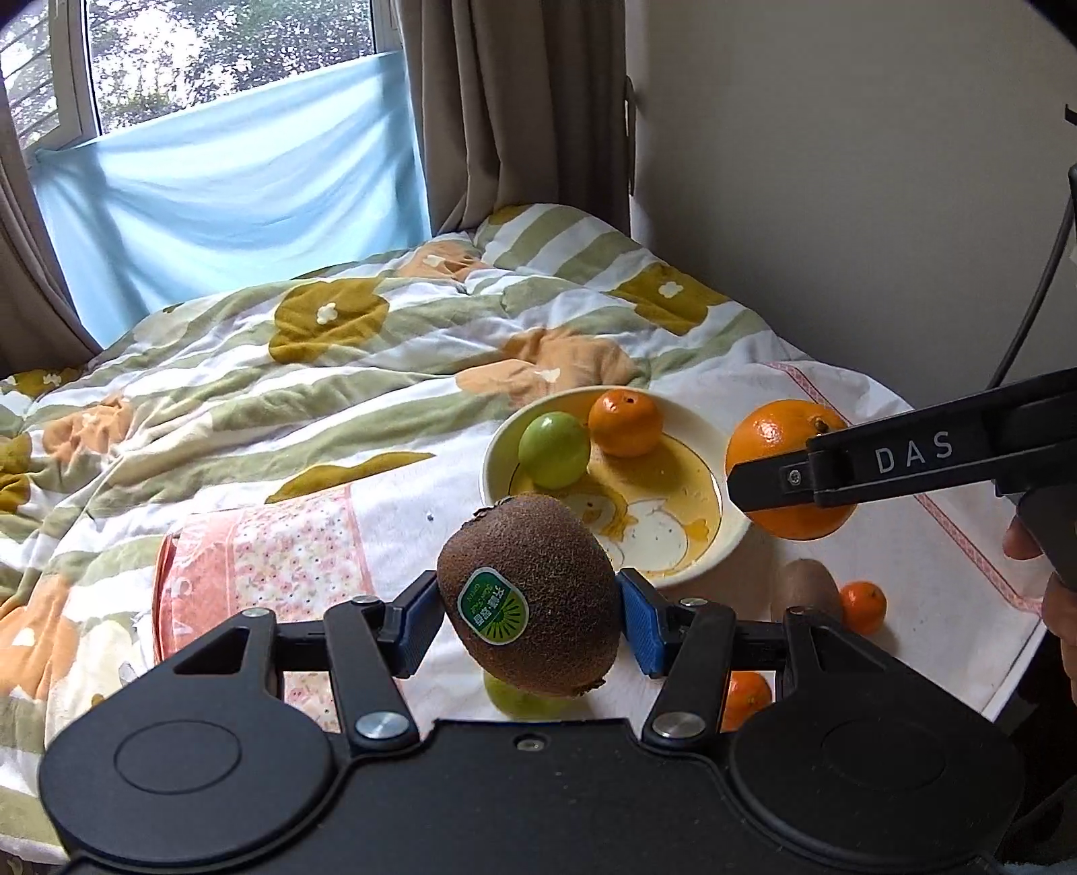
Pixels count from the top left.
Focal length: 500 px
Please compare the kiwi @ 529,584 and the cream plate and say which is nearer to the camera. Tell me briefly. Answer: The nearer one is the kiwi.
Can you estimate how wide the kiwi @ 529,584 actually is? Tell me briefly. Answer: Maybe 4.5 cm.
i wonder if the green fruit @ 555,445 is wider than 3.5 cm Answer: yes
